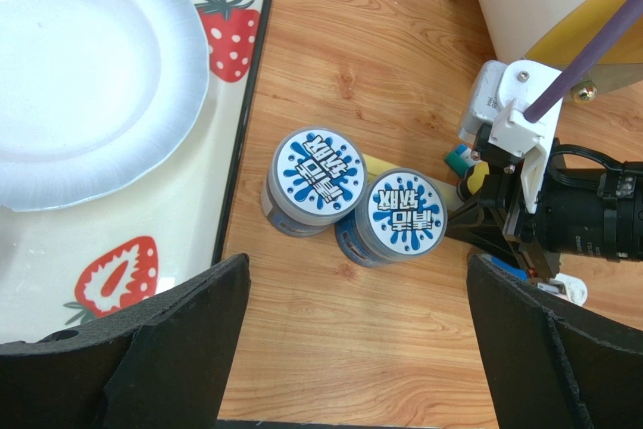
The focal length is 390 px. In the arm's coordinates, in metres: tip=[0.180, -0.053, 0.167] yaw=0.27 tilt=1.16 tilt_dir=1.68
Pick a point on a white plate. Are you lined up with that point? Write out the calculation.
White plate: at (91, 66)
Where the gripper would land if lowered vertically: (286, 292)
Gap right in the image ~ -0.150 m
Gap up in the image ~ 0.151 m
Image right, in the arm's axes = (cos(yaw), sin(yaw)) = (cos(0.27), sin(0.27)) = (0.964, 0.267)
Image up, in the arm's axes = (-sin(yaw), cos(yaw)) = (-0.267, 0.964)
Move = gap right * image right + gap up * image up = -0.150 * (0.964, 0.267) + 0.151 * (-0.267, 0.964) = (-0.185, 0.106) m
Goal = tip + move = (0.180, -0.053) + (-0.185, 0.106) = (-0.005, 0.053) m
Length of the move = sqrt((-0.185)**2 + 0.106**2) = 0.213 m
Lined up (within 0.02 m)? 0.213 >= 0.02, so no
